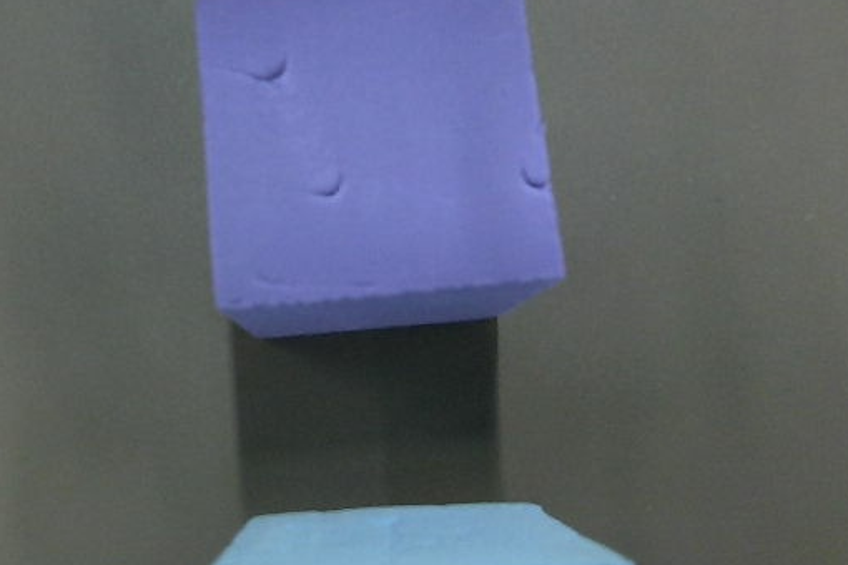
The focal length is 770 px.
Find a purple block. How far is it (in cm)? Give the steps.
Location: (373, 155)
Opposite edges: (206, 167), (544, 139)
Span in the image = sqrt((544 - 206)^2 + (167 - 139)^2) = 339 px
Real span: about 6.1 cm
Depth = focal length * real span / span in the image = 770 * 6.1 / 339 = 13.9 cm
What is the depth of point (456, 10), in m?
0.142
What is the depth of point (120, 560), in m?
0.185
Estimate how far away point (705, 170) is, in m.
0.198
